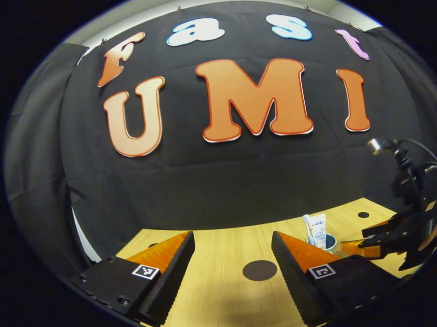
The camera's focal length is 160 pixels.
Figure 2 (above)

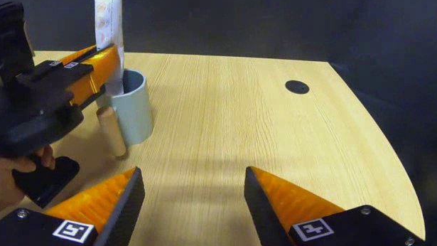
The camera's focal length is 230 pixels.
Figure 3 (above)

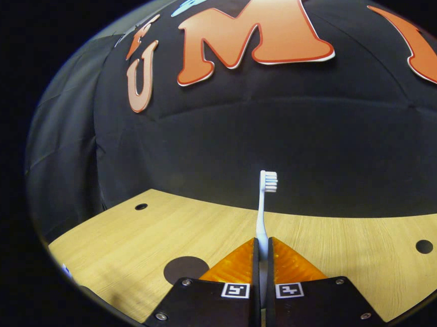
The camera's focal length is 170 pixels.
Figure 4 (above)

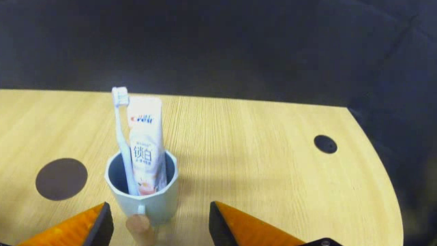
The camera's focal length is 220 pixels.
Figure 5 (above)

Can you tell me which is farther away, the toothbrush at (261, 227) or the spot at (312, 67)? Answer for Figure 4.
The more distant is the spot at (312, 67).
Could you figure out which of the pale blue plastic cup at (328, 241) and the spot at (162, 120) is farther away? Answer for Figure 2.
That would be the spot at (162, 120).
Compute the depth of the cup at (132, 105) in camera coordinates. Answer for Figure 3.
Estimated at 27.0 cm.
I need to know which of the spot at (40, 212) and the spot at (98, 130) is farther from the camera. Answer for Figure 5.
Looks like the spot at (98, 130).
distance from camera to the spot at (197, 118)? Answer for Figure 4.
Maybe 38.6 cm.
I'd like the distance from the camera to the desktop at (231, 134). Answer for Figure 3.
About 34.4 cm from the camera.
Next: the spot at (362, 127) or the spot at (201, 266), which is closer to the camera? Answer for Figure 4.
The spot at (362, 127).
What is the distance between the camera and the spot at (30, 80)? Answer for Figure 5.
The camera is 41.9 cm from the spot at (30, 80).
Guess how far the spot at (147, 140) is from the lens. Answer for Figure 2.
The camera is 53.4 cm from the spot at (147, 140).
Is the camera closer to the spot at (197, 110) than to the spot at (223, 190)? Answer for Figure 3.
no
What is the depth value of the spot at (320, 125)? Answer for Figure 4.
I'd estimate 23.0 cm.
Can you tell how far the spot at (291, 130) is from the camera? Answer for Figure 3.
Close to 35.3 cm.
